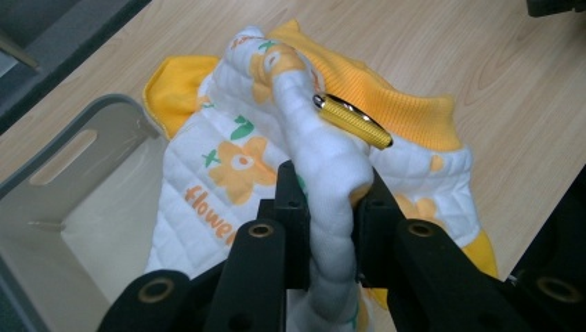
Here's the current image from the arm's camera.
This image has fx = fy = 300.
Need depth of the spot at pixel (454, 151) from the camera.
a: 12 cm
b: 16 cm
a
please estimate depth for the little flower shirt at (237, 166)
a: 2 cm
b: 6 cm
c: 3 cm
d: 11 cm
d
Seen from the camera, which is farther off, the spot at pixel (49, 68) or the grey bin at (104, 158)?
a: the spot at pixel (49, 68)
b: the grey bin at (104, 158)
a
